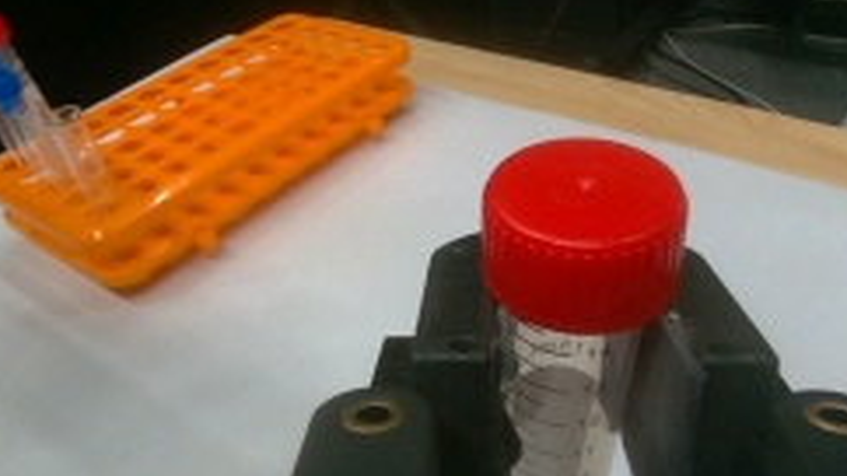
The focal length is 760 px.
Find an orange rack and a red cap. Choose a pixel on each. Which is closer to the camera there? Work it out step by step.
Orange rack: pixel (222, 127), depth ≈ 42.9 cm
Red cap: pixel (586, 201), depth ≈ 7.3 cm
Comparison: 7.3 < 42.9
Answer: red cap
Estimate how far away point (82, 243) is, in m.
0.364
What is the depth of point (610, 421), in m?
0.087
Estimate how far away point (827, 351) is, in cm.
32.6
